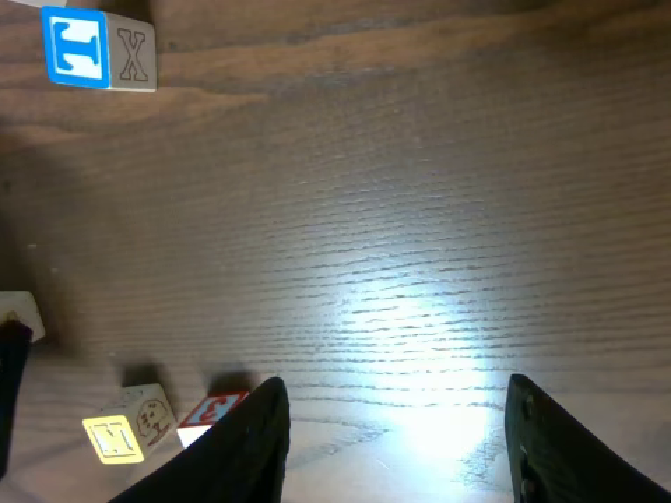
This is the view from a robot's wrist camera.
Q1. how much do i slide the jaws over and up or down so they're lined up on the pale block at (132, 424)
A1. Left by 14.1 centimetres, down by 11.7 centimetres.

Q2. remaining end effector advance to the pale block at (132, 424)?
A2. Approx. 11.0 centimetres.

